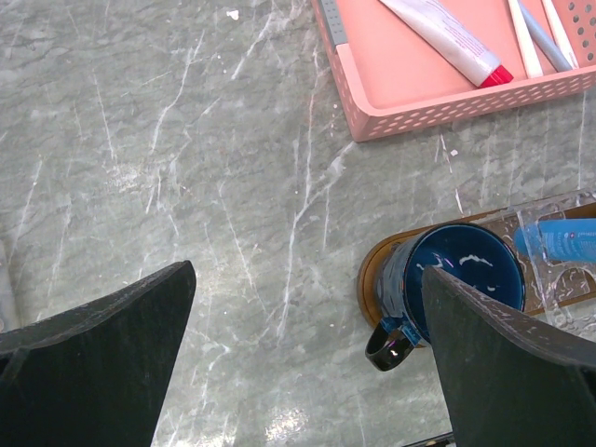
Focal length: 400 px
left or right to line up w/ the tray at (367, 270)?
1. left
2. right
2.
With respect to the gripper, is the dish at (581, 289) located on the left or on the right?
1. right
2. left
1.
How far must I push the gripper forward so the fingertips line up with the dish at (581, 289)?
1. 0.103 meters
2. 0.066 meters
2.
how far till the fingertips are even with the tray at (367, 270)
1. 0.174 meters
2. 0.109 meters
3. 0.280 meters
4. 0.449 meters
2.
